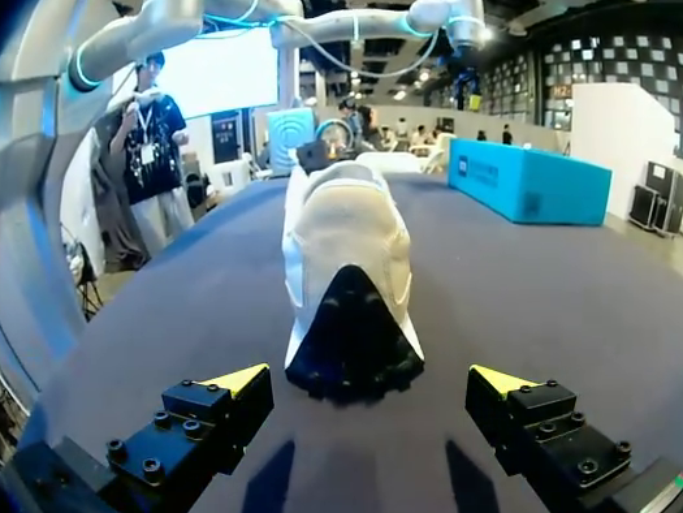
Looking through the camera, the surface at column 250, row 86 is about 62in away.
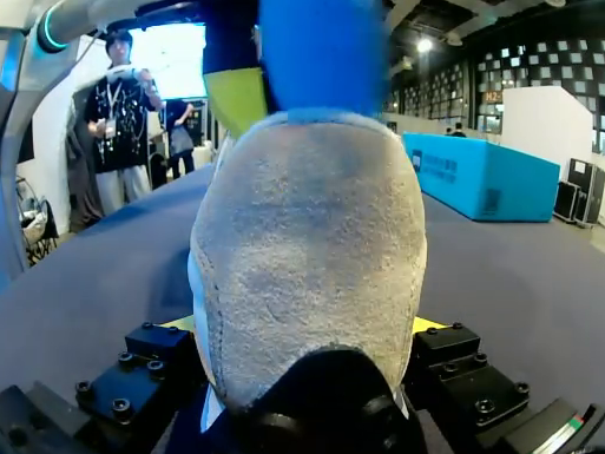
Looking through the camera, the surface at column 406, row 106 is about 226in away.
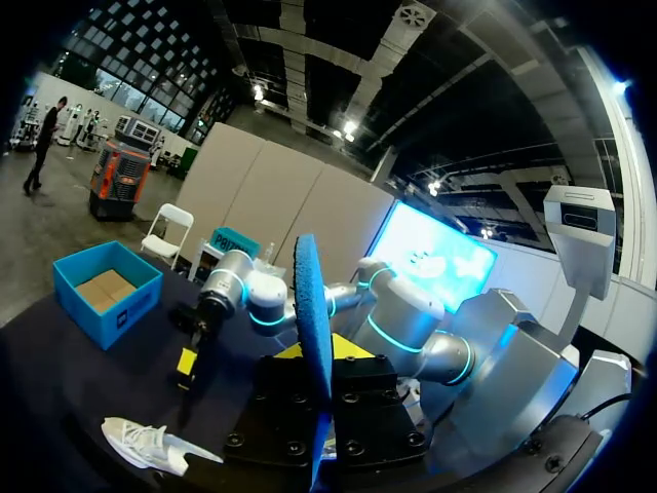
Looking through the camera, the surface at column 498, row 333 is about 13in away.
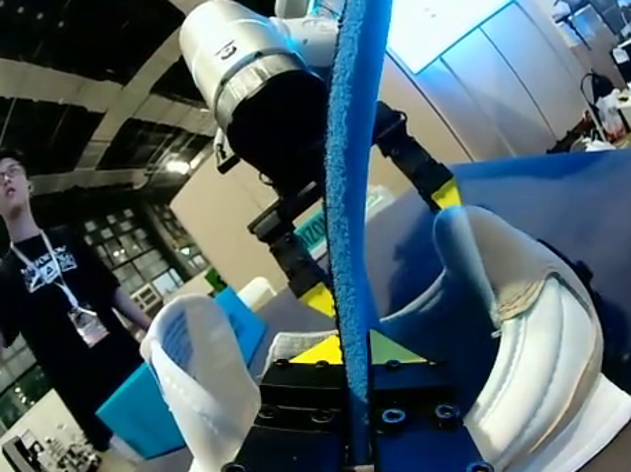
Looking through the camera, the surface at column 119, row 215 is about 280in away.
